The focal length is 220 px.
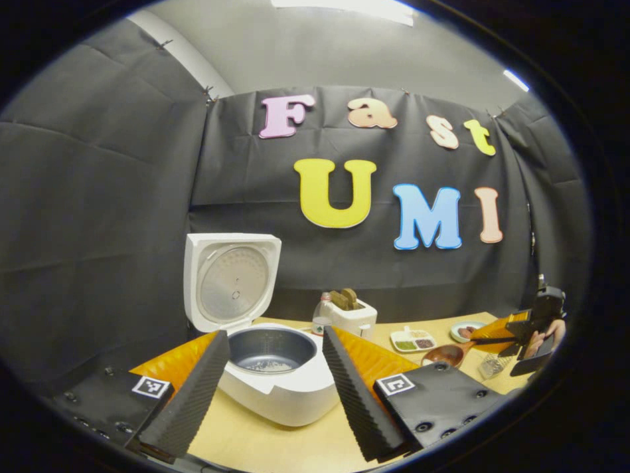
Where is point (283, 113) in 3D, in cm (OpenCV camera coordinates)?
(-13.8, -75.2, 96.0)

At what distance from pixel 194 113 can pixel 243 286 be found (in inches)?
45.20

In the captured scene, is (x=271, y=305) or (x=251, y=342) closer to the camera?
(x=251, y=342)

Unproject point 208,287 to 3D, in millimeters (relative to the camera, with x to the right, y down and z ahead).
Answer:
(-228, 127, 404)

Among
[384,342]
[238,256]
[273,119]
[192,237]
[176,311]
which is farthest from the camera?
[273,119]

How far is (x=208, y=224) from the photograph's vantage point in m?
0.923

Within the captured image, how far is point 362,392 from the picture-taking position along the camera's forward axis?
0.067 m

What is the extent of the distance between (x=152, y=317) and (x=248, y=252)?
2.033 ft

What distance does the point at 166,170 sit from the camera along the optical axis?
2.439ft

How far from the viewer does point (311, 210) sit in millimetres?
901

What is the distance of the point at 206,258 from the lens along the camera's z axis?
380 mm

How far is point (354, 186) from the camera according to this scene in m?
0.901

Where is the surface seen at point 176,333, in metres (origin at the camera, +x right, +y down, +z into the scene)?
(-0.635, 0.534, 0.746)

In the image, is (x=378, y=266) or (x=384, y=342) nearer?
(x=384, y=342)

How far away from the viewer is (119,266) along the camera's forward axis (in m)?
0.492

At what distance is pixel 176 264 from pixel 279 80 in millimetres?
2707

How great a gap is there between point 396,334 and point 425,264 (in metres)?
0.378

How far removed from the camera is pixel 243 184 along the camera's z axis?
3.061 feet

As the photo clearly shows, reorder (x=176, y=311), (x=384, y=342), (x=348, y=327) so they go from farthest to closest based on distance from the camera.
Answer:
(x=176, y=311)
(x=384, y=342)
(x=348, y=327)

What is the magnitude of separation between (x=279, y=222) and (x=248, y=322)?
512mm

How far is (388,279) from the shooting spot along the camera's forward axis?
896 millimetres

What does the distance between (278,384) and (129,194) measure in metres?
0.813

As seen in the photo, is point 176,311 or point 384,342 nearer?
point 384,342
